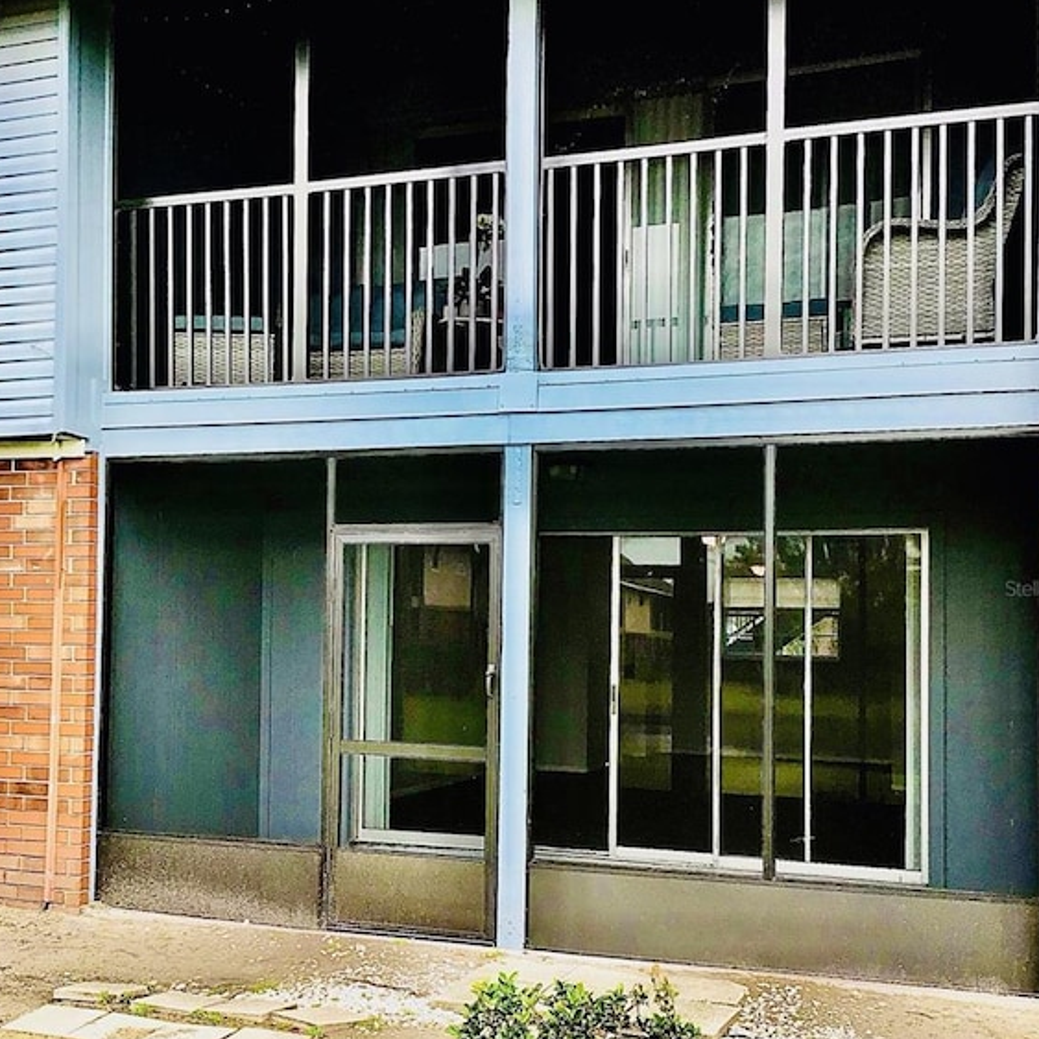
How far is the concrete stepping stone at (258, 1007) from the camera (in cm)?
550.8
